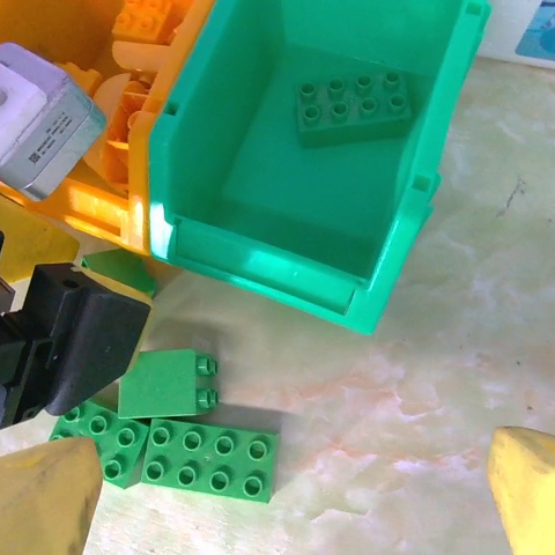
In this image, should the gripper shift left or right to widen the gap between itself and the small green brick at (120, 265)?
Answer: right
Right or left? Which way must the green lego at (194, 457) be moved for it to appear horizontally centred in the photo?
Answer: right
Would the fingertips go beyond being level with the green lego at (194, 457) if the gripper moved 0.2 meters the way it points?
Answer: yes
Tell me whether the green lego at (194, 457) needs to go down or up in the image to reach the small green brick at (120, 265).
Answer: up
